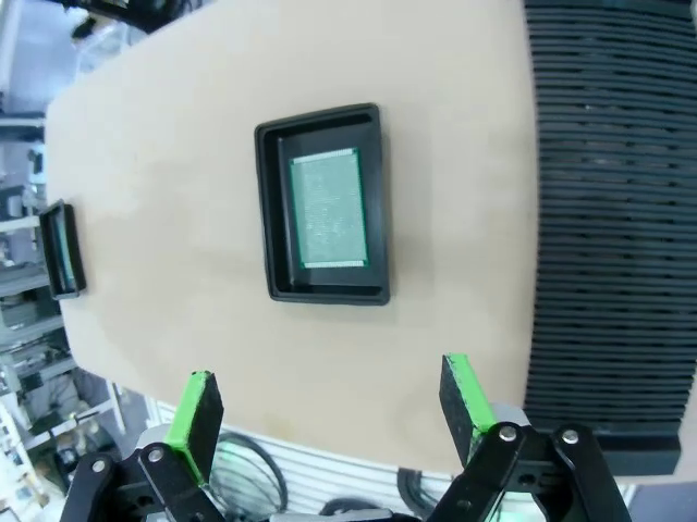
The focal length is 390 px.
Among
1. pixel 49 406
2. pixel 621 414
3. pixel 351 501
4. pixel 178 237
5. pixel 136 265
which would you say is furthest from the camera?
pixel 49 406

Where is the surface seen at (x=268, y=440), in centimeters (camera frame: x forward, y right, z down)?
(71.0, -15.9, 33.4)

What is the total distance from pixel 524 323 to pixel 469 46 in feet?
0.883

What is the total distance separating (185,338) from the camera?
1.763 ft

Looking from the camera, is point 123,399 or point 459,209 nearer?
point 459,209

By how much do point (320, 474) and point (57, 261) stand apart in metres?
0.692

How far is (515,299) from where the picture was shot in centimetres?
34.9

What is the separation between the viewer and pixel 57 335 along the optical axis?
2.121 meters

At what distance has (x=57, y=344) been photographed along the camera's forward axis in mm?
2133

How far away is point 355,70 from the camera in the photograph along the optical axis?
1.206 feet

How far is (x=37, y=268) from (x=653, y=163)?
125.37 inches

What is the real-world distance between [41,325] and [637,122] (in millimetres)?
2538

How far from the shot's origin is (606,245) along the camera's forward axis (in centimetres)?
28.9

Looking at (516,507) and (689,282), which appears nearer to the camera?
(689,282)

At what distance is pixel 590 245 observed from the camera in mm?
294

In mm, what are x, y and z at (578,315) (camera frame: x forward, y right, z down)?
(308, 202, 41)

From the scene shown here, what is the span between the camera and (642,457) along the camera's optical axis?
0.274 m

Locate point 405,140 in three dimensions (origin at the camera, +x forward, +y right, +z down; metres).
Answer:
(0.363, 0.053, -0.123)

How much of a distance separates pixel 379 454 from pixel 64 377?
9.809 feet

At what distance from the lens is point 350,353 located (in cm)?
43.1

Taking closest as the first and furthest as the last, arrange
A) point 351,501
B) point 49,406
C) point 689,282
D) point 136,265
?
1. point 689,282
2. point 136,265
3. point 351,501
4. point 49,406

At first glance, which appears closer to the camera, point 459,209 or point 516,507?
point 459,209

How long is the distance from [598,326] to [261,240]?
0.365 meters
